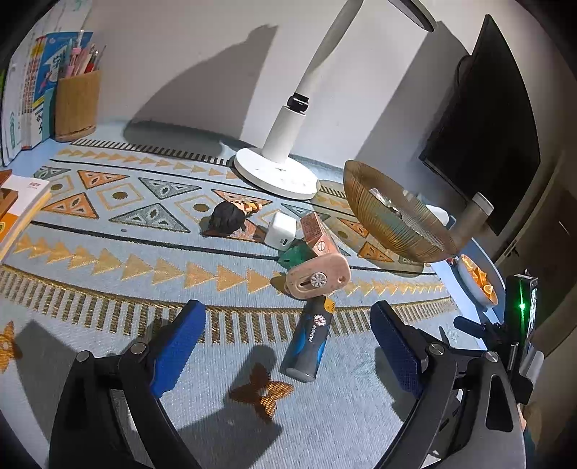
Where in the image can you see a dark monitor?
[494,119]

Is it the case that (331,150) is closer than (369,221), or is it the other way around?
(369,221)

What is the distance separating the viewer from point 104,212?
0.542 feet

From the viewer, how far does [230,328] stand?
14.8 cm

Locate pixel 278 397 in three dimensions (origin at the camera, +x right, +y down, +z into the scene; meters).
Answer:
(-0.005, 0.104, 0.121)

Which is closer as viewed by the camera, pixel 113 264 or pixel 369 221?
pixel 113 264

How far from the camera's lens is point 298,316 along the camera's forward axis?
18.0 cm

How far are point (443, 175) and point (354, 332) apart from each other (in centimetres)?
48.9

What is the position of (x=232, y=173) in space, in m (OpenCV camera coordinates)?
(-0.082, -0.103, 0.320)

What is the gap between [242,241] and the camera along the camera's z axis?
22.2 cm

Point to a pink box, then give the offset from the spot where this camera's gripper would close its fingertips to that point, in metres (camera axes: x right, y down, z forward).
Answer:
(317,236), offset (0.030, -0.039, 0.075)

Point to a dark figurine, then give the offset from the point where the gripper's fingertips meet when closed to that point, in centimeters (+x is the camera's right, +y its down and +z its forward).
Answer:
(229, 218), offset (-5.2, -5.5, 7.1)

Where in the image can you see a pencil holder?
(76, 105)

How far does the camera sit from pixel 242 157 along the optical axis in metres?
0.337

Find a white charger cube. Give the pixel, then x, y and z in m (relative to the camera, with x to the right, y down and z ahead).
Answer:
(281, 231), at (-0.004, -0.010, 0.220)

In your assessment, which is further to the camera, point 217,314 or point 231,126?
point 231,126

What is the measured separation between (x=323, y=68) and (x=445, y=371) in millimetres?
400

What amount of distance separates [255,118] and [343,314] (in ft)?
1.249

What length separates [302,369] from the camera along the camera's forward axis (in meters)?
0.134

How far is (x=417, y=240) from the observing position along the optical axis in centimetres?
26.0

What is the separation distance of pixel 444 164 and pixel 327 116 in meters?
0.307

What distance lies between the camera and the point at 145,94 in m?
0.287
